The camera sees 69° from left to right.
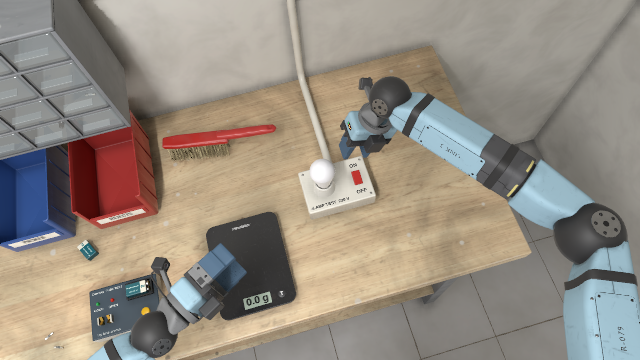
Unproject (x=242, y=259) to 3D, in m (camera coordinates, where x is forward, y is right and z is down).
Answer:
(1.061, -0.175, 0.180)

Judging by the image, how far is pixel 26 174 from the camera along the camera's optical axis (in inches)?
46.99

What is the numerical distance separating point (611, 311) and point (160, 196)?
0.954 m

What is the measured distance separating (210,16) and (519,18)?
2.808 feet

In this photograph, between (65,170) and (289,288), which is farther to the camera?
(65,170)

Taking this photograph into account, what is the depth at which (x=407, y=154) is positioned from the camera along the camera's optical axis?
3.842 ft

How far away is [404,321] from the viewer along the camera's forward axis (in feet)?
6.072

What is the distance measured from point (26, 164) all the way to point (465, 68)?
1.270m

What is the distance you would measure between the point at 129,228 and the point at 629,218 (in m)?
1.653

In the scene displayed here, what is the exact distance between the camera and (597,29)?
4.835 ft

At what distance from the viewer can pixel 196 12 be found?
98.7 centimetres

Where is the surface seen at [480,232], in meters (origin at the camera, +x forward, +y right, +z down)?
(1.080, 0.369, 0.121)

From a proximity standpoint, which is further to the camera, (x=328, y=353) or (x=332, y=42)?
(x=328, y=353)

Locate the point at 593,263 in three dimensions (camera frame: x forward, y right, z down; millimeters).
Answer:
(693, 404, 123)

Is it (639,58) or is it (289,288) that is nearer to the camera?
(289,288)

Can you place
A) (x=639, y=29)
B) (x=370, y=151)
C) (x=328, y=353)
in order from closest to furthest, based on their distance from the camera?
(x=370, y=151) → (x=639, y=29) → (x=328, y=353)

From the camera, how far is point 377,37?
1.218 meters

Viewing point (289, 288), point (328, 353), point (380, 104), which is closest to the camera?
point (380, 104)

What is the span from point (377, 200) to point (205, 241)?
418mm

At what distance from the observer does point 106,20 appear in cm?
94.3

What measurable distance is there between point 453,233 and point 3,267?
3.453 ft

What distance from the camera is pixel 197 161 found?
1.190 m

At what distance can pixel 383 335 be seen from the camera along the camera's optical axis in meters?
1.833
